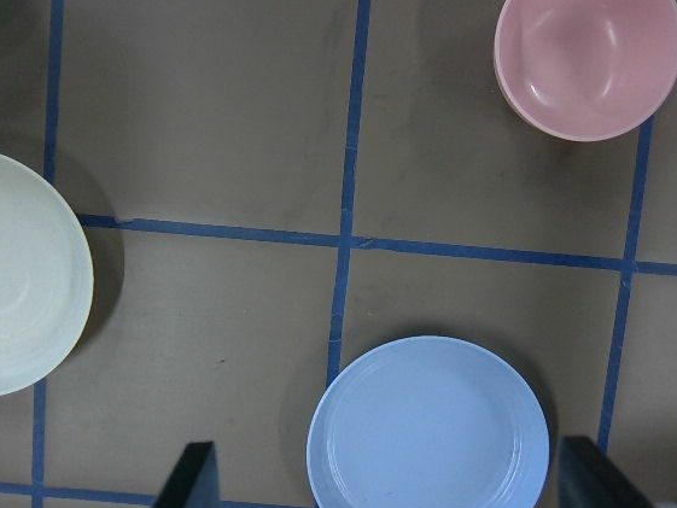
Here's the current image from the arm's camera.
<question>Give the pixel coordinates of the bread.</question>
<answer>Not visible</answer>
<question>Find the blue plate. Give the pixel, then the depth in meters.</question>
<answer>429,439, 0.48 m</answer>
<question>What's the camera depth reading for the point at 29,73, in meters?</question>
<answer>0.45 m</answer>
